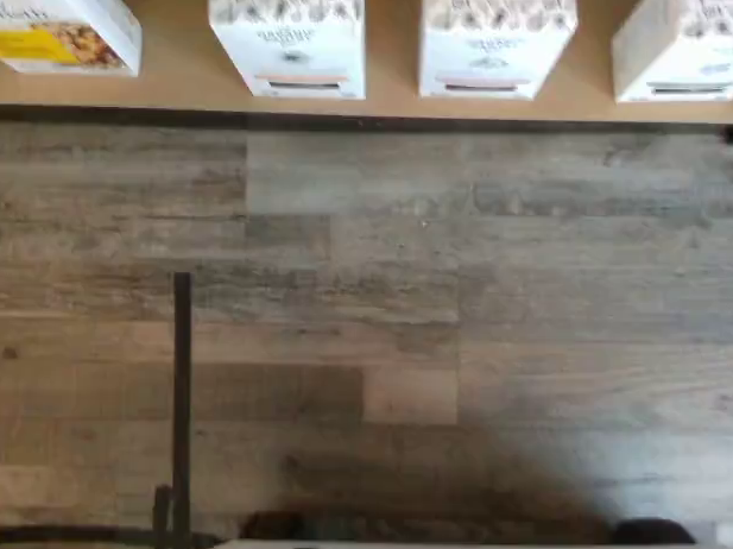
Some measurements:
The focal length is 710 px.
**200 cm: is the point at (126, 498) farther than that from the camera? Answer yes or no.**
no

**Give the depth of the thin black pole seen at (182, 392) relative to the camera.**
81.9 cm

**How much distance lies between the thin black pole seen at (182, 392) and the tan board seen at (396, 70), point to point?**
42.9 cm

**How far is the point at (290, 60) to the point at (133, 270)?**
32.6 cm

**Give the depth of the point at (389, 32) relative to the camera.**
77.1 cm

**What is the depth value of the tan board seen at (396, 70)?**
76.6 cm

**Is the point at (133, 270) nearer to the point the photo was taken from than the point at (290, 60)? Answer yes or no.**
no

